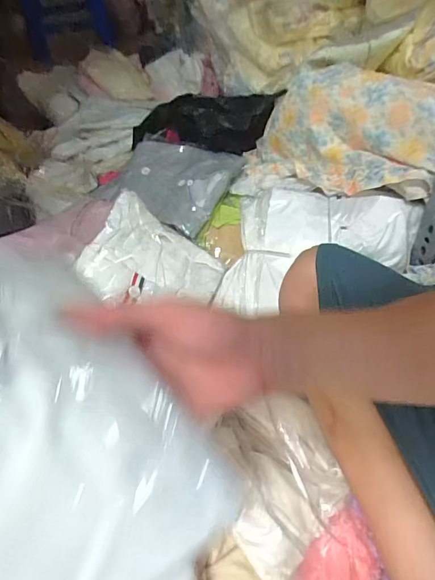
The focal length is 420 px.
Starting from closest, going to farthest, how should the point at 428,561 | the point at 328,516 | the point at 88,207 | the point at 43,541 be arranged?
the point at 43,541 < the point at 428,561 < the point at 328,516 < the point at 88,207

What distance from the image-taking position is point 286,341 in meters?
0.29

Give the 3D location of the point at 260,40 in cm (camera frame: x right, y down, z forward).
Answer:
(9.5, -55.6, 94.6)

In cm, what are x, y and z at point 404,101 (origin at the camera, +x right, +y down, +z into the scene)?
(23.9, -24.1, 54.2)

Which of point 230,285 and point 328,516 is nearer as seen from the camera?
point 328,516

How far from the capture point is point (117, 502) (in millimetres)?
179

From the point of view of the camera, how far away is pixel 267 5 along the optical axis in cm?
90.8

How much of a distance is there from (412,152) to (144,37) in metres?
1.52

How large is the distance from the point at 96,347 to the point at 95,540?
0.298ft

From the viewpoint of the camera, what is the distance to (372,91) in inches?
22.33

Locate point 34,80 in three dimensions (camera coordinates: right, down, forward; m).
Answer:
(-0.505, -0.579, 1.175)

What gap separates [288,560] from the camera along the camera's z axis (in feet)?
1.41

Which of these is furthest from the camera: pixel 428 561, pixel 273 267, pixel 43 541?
pixel 273 267

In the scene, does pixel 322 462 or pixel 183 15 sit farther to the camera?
pixel 183 15

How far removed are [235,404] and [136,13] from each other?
1.75 m

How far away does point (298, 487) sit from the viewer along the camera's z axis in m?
0.47

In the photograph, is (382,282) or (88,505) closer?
(88,505)

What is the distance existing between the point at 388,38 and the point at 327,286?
18.06 inches

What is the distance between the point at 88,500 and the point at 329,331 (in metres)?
0.20

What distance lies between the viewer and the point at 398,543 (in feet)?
1.32

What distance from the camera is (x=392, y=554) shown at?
39.8 cm

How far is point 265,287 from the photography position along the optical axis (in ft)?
1.96

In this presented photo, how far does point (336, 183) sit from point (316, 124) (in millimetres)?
92
